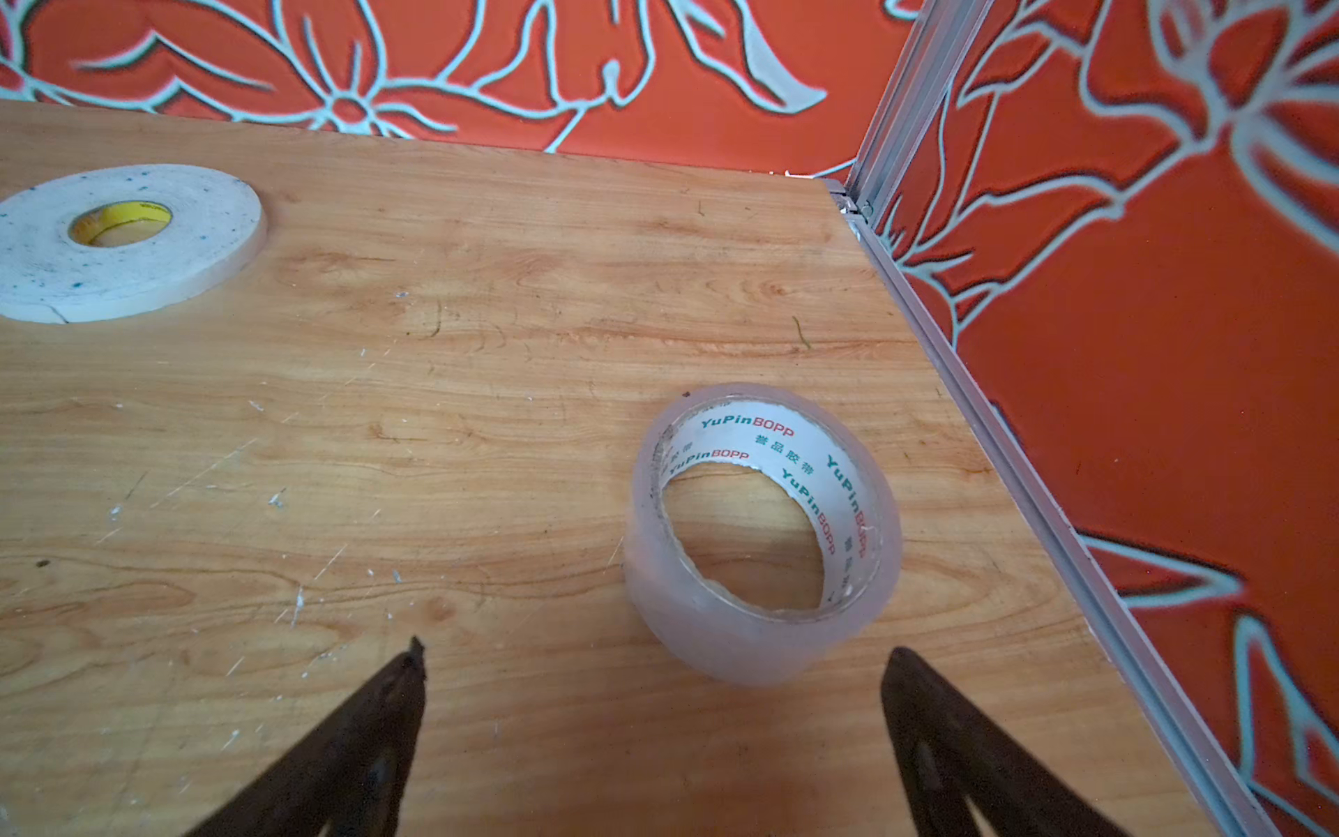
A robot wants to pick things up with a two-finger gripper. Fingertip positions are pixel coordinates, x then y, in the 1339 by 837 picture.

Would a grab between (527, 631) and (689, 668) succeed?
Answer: No

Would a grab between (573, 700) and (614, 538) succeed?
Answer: No

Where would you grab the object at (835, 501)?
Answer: [[773, 533], [918, 594]]

